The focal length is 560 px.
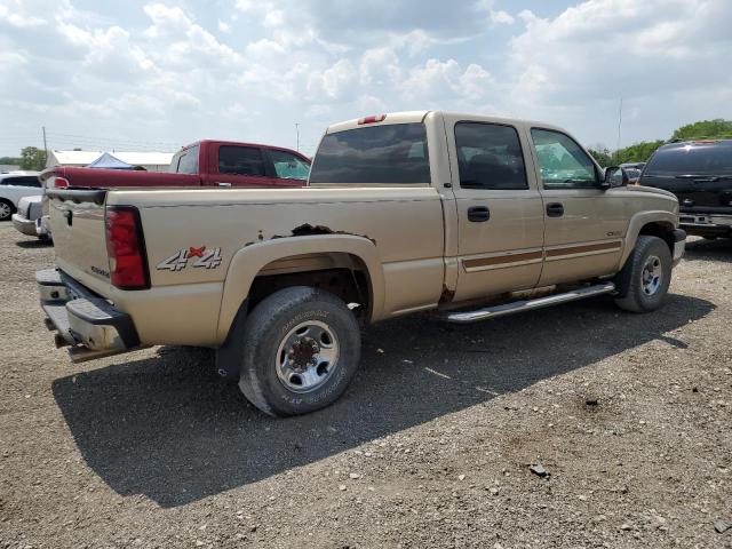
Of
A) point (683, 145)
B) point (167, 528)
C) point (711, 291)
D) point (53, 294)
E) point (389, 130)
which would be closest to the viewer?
point (167, 528)

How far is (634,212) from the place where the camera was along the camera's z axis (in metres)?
5.51

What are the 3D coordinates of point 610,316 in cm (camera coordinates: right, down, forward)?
(252, 43, 577)

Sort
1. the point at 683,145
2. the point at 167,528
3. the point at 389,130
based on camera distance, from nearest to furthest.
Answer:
the point at 167,528 → the point at 389,130 → the point at 683,145

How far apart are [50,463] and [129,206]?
147 cm

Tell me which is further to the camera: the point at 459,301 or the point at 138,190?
the point at 459,301

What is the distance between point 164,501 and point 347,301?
1.91 m

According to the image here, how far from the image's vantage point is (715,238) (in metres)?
10.4

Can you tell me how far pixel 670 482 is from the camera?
2809mm

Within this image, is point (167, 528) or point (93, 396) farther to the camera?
point (93, 396)

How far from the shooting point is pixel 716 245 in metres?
10.7

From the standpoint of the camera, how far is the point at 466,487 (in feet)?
9.11

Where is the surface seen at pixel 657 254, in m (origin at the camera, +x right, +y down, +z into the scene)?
(3.04, -0.21, 5.83)

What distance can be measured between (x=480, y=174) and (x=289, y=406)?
7.34 feet

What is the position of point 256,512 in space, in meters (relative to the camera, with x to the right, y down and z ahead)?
(-0.51, 1.11, 2.60)

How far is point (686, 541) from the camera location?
94.0 inches

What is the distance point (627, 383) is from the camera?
401 cm

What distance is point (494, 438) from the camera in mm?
3252

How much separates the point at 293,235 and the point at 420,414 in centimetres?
139

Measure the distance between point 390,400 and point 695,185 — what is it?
7.65 metres

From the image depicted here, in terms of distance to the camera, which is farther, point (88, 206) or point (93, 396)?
point (93, 396)

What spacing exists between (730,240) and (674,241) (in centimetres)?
637

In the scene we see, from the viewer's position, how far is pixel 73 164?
3262 centimetres
